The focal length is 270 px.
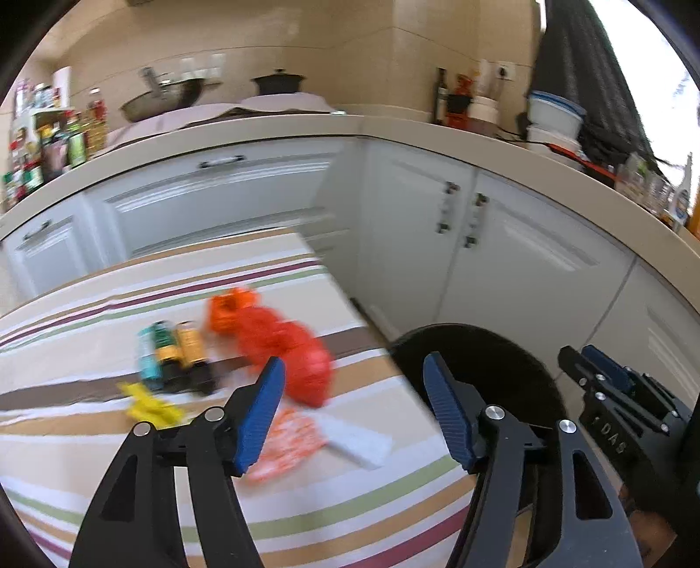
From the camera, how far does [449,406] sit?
87mm

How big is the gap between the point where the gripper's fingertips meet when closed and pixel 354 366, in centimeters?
8.5

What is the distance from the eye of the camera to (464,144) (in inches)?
16.46

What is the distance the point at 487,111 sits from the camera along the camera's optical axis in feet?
2.187

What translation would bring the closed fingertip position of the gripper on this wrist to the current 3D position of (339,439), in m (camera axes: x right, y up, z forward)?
(-0.009, -0.060, 0.024)

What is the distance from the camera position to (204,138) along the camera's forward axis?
1.574 ft

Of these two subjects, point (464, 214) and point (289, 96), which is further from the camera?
point (289, 96)

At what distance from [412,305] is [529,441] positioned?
0.706 metres

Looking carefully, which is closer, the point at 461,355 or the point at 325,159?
the point at 461,355

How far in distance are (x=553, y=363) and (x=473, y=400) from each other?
46.8cm

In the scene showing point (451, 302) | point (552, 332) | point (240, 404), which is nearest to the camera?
point (240, 404)

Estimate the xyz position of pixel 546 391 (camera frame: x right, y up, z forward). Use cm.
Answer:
(26.7, -13.6, 28.3)

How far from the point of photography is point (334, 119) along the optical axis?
610mm

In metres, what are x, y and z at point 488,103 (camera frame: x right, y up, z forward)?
(0.457, 0.644, 0.652)

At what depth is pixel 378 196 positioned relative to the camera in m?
0.745

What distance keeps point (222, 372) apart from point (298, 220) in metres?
0.644

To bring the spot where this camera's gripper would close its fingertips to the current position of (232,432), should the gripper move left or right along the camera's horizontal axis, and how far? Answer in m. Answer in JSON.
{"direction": "left", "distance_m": 0.037}

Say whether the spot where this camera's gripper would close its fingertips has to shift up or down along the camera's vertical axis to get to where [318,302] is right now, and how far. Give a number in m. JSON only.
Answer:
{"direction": "up", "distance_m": 0.026}

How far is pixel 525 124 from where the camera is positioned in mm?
631

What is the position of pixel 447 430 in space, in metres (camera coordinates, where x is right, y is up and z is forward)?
(0.034, -0.050, 0.085)

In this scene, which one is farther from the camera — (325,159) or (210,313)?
(325,159)

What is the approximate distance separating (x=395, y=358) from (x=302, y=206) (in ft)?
1.908

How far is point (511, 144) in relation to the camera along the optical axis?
1.090 ft

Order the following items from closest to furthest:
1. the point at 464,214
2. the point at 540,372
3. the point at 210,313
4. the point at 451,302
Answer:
the point at 210,313, the point at 540,372, the point at 464,214, the point at 451,302

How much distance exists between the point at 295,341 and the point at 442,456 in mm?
130

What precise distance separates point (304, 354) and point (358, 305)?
3.067 ft

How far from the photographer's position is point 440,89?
70.0cm
